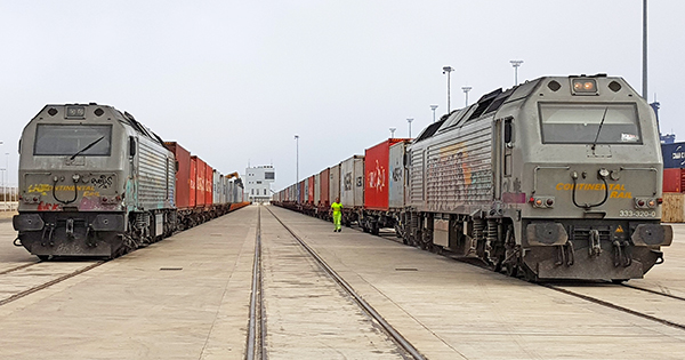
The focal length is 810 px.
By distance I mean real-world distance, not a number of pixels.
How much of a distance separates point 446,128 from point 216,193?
124ft

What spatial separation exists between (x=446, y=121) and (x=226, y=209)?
53.1 meters

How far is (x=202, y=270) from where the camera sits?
55.2 ft

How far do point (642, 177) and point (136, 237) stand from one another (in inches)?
514

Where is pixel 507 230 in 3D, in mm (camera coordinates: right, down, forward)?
(3044, 927, 14859)

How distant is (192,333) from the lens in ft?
29.8

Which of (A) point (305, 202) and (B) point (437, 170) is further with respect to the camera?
(A) point (305, 202)

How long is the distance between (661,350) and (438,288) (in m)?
5.69

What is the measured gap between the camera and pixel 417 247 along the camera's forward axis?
25078 millimetres

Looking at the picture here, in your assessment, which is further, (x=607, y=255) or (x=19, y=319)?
(x=607, y=255)

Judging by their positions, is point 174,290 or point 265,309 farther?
point 174,290

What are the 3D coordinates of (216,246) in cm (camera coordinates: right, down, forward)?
(-392, 206, 2505)

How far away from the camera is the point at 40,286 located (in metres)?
13.2

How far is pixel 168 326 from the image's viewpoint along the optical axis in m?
9.55

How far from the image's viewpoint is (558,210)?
1345 centimetres

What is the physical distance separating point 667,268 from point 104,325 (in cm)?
1345

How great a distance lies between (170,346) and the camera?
8234 mm

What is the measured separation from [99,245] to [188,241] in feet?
30.0

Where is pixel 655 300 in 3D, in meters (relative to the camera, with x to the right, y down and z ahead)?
(4.68, 1.79, 12.03)

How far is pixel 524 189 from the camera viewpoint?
13.5 meters

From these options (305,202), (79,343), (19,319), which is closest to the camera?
(79,343)

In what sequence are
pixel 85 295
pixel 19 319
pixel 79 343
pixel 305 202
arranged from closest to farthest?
1. pixel 79 343
2. pixel 19 319
3. pixel 85 295
4. pixel 305 202

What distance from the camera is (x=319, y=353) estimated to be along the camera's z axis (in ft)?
25.7
